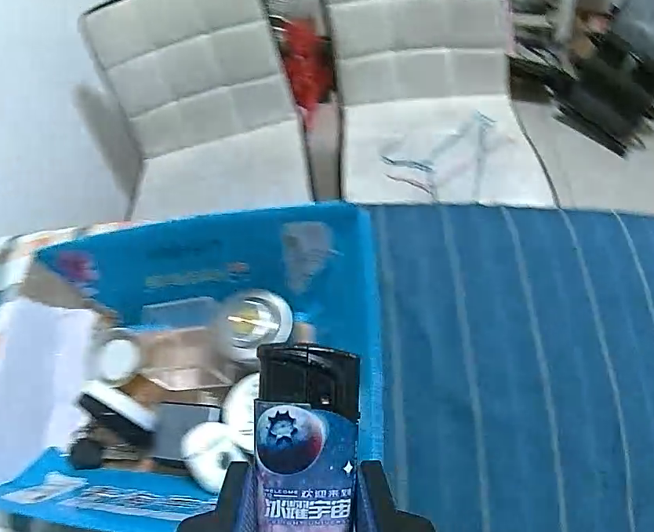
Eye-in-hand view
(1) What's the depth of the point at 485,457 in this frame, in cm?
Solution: 37.0 centimetres
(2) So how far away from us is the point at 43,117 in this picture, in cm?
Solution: 95.5 centimetres
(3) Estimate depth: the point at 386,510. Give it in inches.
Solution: 3.6 inches
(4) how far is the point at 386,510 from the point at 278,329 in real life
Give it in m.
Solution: 0.298 metres
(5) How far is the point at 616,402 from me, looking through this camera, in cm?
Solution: 37.8 centimetres
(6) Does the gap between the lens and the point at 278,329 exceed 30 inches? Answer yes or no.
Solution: No
